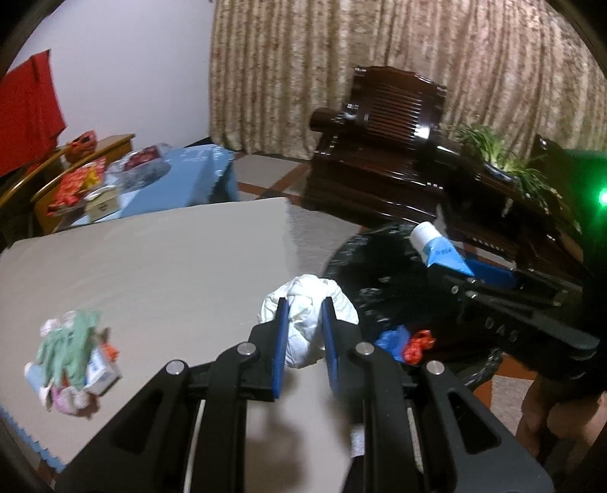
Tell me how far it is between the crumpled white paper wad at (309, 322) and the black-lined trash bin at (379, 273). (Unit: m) Close to 0.390 m.
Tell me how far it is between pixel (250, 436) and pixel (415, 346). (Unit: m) Close to 0.364 m.
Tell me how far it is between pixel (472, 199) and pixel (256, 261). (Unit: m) Close to 1.398 m.
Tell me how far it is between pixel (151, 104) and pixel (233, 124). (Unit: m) Close to 0.929 m.
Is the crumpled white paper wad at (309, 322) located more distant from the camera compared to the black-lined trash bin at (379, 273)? Nope.
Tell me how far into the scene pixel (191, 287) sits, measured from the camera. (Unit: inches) 14.0 in or so.
